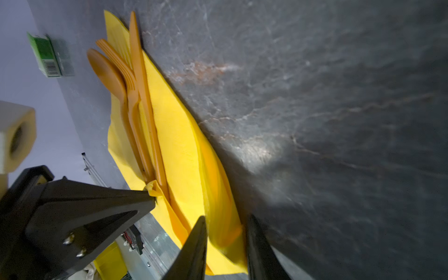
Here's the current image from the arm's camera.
If the hand keeps moving straight where it points, how far until the fingertips are level with the orange spoon at [106, 71]? (in inches)

3.3 inches

right of the claw: the orange spoon at [106, 71]? Return a boolean.

false

